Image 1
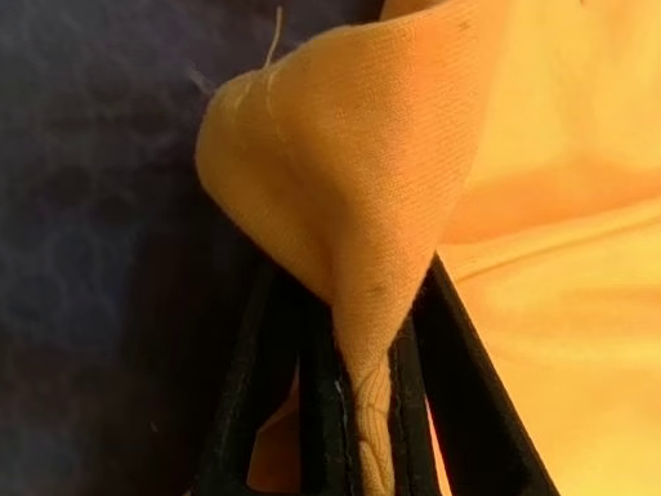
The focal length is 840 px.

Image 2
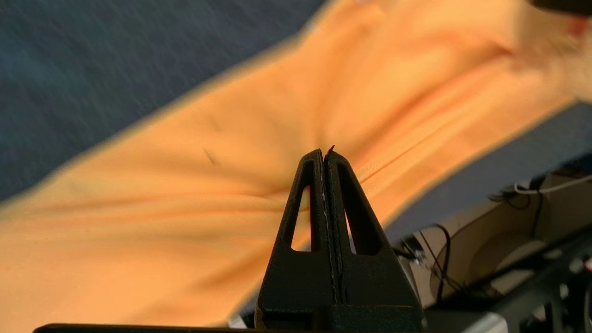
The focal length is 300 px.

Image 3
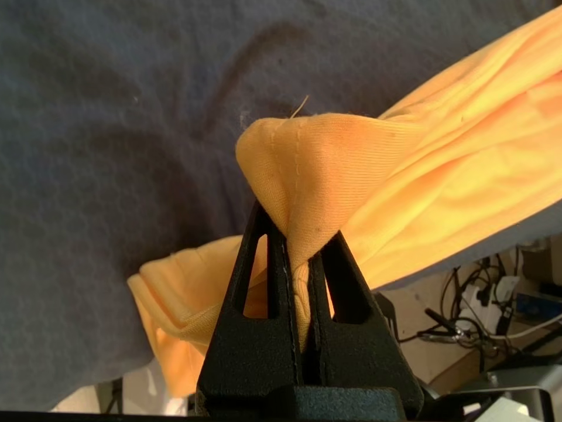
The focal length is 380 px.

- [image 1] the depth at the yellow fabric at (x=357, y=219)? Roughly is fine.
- 10 centimetres
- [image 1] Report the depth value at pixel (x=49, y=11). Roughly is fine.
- 10 centimetres
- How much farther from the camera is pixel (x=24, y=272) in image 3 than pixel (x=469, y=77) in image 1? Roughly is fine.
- 2 centimetres
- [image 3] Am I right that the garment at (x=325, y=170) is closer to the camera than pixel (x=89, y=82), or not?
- yes
